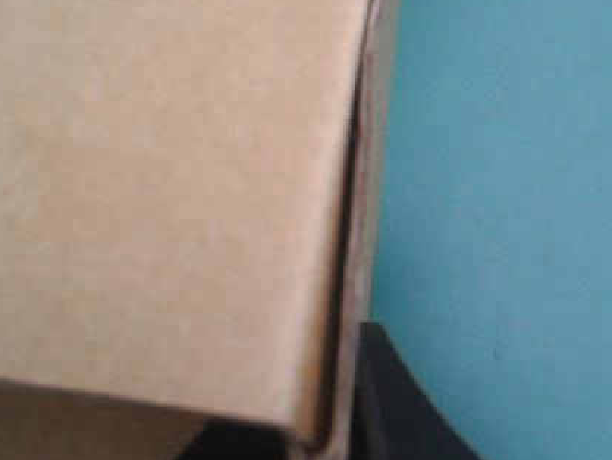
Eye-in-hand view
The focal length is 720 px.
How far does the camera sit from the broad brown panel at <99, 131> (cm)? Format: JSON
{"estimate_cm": 8.1}
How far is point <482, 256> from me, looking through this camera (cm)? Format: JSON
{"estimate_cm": 26.5}
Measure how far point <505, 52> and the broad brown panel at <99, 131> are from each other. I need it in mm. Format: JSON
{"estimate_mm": 232}
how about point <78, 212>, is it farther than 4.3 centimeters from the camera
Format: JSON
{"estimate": true}
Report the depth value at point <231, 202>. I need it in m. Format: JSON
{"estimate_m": 0.077}
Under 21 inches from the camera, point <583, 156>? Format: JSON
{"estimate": true}
